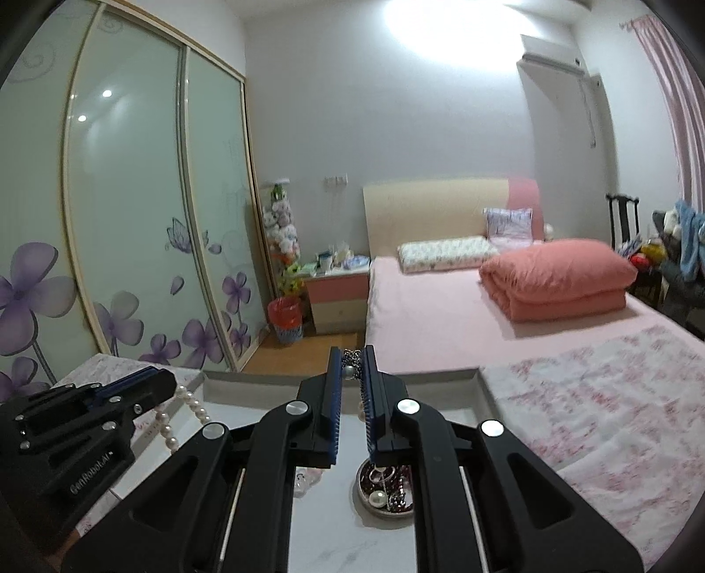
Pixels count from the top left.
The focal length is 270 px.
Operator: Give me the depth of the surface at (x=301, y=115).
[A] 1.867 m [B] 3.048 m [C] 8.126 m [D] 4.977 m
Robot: A
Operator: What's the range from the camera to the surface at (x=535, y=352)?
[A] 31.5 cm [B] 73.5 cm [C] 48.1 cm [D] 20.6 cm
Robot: B
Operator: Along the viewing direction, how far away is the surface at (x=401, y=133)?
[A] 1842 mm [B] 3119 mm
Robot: A
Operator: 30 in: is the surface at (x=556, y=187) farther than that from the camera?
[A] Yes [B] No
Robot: A
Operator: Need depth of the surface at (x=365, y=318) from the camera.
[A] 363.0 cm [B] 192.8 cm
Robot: B
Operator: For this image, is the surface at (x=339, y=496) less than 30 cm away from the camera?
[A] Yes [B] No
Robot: A
